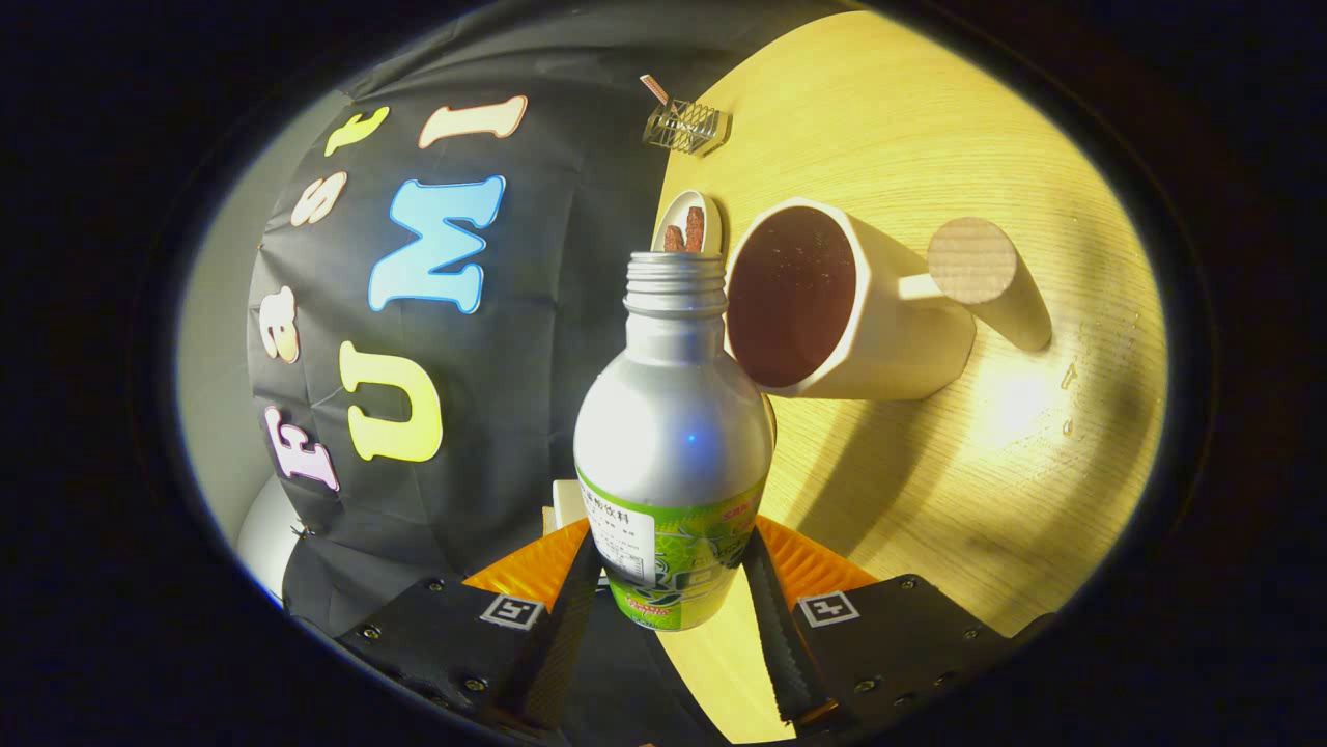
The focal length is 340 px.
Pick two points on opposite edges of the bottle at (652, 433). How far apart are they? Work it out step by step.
Real size ≈ 5.9 cm
Opposite edges: (578, 413), (770, 465)
Size in pixels = sqrt((770 - 578)^2 + (465 - 413)^2) = 199 px
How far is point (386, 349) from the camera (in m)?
0.527
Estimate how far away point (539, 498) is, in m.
0.714
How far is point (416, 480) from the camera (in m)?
0.601
